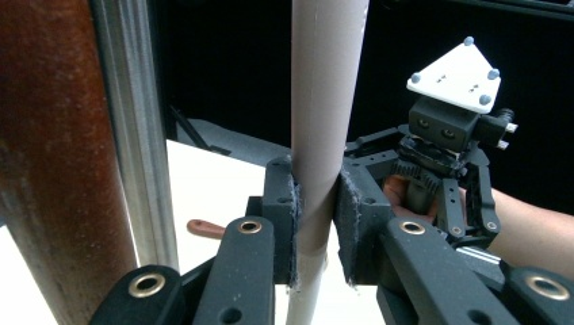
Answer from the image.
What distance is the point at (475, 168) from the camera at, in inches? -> 8.5
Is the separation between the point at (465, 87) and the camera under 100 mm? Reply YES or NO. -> NO
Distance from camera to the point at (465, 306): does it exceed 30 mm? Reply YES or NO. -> YES
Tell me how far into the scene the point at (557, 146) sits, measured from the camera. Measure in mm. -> 1166
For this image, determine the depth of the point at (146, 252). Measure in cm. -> 13.3
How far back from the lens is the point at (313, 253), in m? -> 0.116
